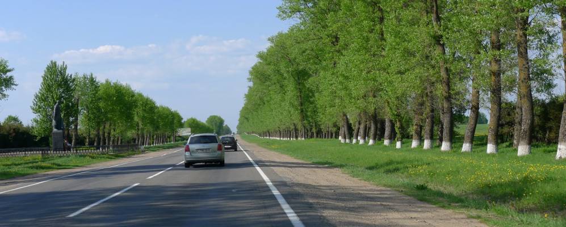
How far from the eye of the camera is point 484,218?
9125 millimetres

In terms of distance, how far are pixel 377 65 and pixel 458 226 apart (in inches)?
983

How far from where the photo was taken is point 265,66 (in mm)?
71875

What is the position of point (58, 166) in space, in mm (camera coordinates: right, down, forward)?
(-14378, 3403, 33031)

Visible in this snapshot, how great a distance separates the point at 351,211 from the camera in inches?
389

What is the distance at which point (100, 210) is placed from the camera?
10.6 meters

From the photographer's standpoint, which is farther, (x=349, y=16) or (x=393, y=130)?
(x=393, y=130)

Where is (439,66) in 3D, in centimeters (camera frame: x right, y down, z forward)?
(833, -249, 2739)

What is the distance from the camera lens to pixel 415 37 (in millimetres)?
27156

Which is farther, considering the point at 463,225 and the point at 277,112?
the point at 277,112

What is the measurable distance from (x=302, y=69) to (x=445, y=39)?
37.3 m

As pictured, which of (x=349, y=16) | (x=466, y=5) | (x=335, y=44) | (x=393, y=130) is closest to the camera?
(x=466, y=5)

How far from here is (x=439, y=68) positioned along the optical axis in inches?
1082

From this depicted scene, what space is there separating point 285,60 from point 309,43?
59.7 ft

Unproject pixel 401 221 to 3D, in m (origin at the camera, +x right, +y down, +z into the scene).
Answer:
(2.02, 1.84, 8.77)

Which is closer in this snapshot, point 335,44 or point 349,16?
point 349,16

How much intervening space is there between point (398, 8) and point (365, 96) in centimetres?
902

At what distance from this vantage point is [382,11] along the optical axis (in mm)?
35062

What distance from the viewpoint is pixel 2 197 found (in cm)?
1430

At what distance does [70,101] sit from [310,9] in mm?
46748

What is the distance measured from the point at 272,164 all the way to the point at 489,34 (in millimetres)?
12109

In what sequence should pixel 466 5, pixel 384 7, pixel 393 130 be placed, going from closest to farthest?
pixel 466 5
pixel 384 7
pixel 393 130

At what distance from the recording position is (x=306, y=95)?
64750 mm
